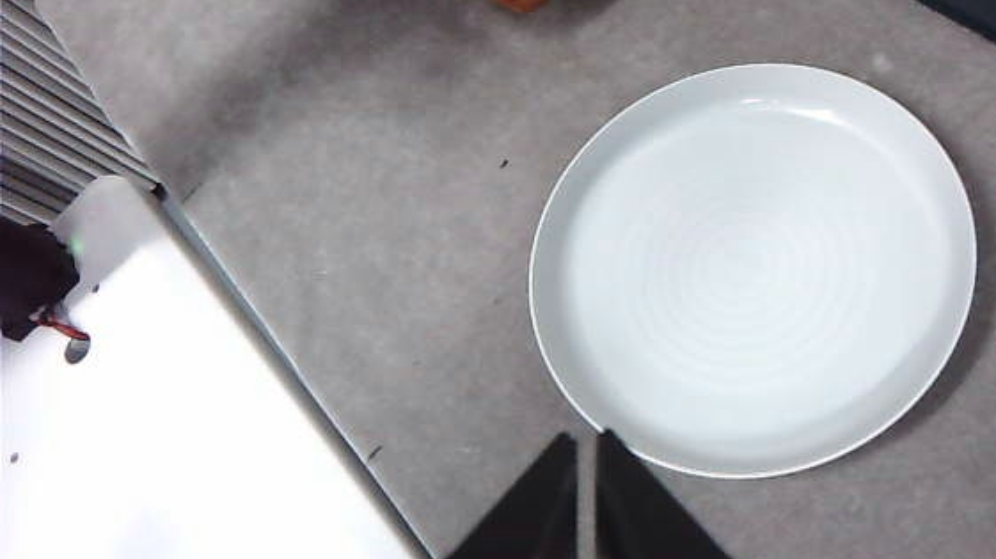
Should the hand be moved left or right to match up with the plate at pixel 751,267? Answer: right
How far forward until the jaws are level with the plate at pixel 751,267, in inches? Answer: 8.6
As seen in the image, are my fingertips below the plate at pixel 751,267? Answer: yes
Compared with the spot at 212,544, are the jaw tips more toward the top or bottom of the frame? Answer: top
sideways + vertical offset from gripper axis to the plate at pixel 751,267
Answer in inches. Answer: right 2.9, then down 2.1
